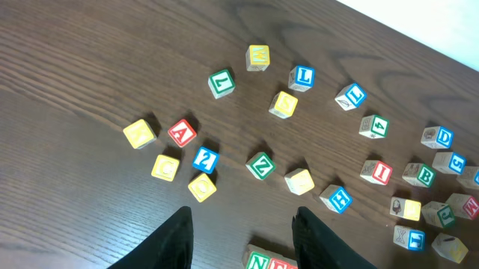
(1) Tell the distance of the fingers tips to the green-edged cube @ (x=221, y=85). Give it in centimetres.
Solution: 27.9 centimetres
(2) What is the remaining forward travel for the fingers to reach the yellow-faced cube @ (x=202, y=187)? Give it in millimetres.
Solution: 199 millimetres
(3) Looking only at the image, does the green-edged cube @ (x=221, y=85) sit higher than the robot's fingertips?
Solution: yes
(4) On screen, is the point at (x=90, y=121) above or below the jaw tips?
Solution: above
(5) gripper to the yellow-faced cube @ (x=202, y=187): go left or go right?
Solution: left
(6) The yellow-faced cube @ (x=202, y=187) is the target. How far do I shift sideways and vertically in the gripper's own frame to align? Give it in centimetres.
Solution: left: 5.3 centimetres and down: 14.1 centimetres
